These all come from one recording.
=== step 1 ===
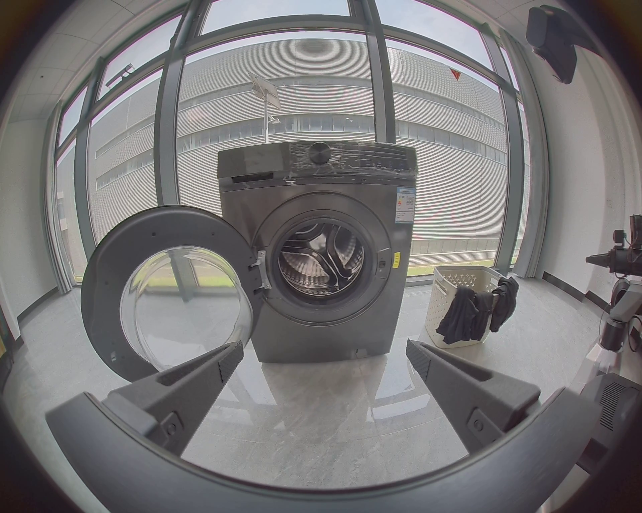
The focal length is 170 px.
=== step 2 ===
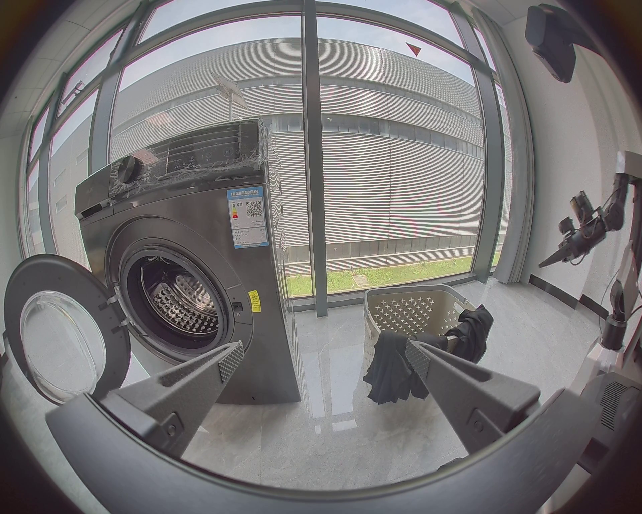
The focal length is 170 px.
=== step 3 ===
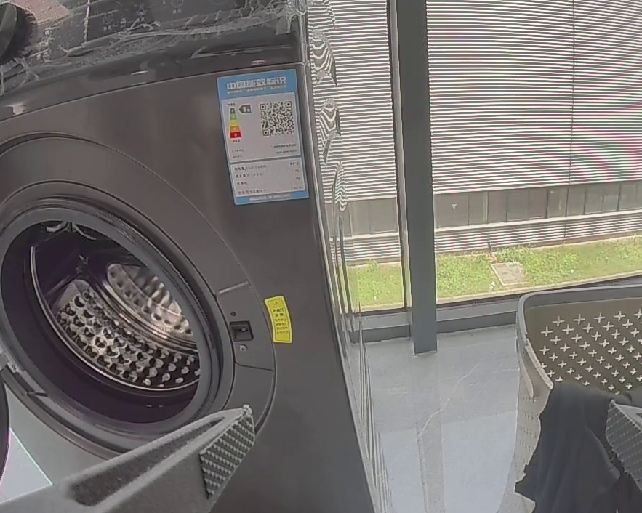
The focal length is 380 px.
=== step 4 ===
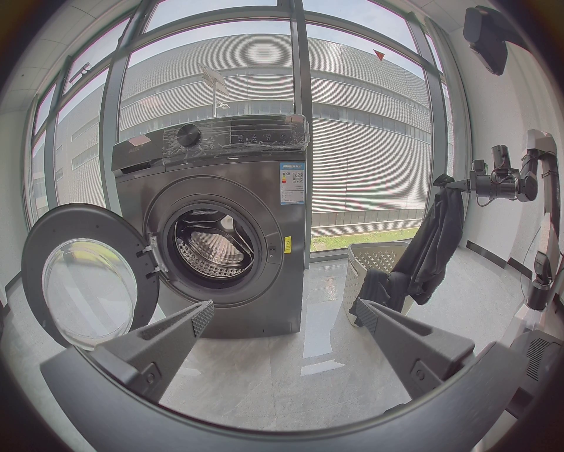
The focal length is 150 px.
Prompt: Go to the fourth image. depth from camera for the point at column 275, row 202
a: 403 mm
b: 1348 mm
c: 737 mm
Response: a

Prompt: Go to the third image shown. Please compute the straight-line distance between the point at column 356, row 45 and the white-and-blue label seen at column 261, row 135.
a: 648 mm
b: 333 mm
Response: a

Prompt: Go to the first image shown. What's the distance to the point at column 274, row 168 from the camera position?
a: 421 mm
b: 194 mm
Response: a

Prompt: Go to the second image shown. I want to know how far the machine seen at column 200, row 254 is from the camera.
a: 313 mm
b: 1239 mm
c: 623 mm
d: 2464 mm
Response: a

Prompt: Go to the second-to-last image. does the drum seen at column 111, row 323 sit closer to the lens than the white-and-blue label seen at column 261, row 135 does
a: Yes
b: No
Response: b

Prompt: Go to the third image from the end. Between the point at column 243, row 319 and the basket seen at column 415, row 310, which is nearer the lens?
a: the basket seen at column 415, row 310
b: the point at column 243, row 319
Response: b

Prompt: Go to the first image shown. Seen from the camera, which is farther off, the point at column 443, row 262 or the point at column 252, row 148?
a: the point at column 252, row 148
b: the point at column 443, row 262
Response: b

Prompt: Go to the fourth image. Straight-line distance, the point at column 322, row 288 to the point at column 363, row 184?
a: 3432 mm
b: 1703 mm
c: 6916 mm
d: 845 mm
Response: d

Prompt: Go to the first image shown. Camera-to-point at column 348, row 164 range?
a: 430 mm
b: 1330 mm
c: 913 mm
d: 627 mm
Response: a

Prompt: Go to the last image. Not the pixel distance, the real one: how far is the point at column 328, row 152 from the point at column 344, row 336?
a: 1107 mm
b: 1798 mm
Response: a

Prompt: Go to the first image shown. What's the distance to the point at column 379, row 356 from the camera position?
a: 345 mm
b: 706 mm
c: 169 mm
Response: b

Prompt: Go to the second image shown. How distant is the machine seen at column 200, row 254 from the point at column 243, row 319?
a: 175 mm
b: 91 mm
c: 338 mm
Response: a

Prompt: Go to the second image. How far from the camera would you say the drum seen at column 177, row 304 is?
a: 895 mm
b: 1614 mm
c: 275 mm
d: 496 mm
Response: d

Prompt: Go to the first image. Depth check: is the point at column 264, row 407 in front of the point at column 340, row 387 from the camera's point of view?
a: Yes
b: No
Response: a

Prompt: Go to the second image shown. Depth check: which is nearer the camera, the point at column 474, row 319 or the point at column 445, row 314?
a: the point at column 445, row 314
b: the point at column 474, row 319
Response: b

